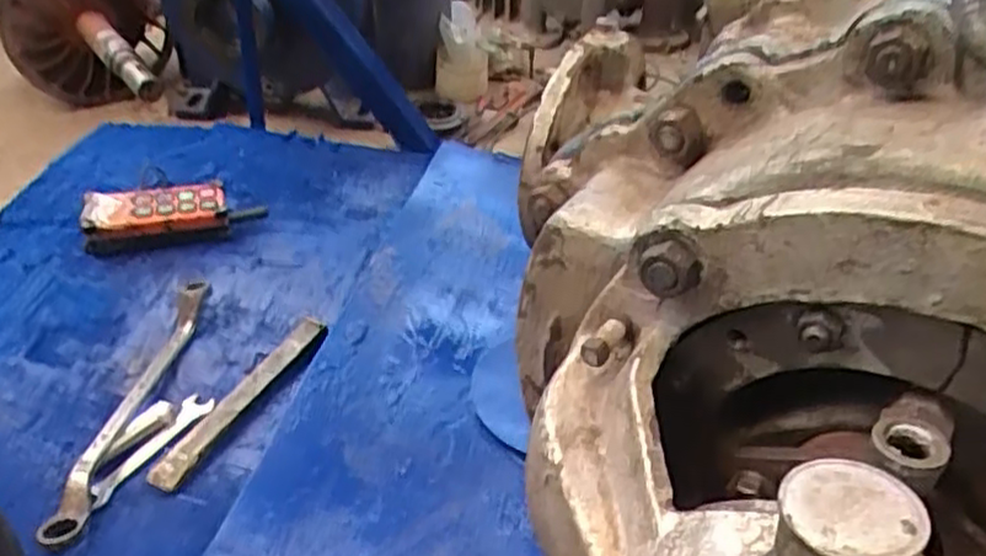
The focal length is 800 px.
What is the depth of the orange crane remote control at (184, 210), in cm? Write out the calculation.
Opposite edges: (80, 226), (267, 208)
Actual size across the view ≈ 22.1 cm
Apparent size = √((267 − 80)² + (226 − 208)²) = 188 px
Distance from the camera = focal length × actual size ÷ apparent size = 800 × 22.1 ÷ 188 = 94.0 cm
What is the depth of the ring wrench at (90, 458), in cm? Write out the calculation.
Opposite edges: (201, 281), (49, 546)
Actual size across the view ≈ 28.7 cm
Apparent size = √((201 − 49)² + (546 − 281)²) = 305 px
Distance from the camera = focal length × actual size ÷ apparent size = 800 × 28.7 ÷ 305 = 75.3 cm
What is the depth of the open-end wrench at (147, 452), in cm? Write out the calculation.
Opposite edges: (91, 507), (214, 398)
Actual size across the view ≈ 14.8 cm
Apparent size = √((214 − 91)² + (507 − 398)²) = 164 px
Distance from the camera = focal length × actual size ÷ apparent size = 800 × 14.8 ÷ 164 = 72.2 cm
